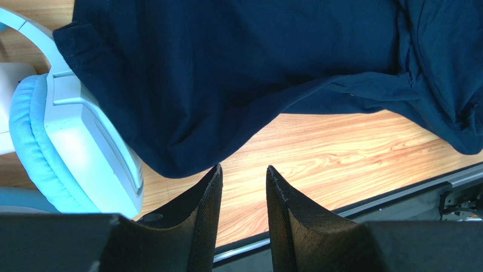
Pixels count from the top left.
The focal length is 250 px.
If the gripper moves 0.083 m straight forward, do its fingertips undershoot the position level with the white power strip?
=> No
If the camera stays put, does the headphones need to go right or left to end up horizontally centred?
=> Right
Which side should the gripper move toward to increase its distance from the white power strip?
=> Right
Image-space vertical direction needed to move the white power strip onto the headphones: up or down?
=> Down
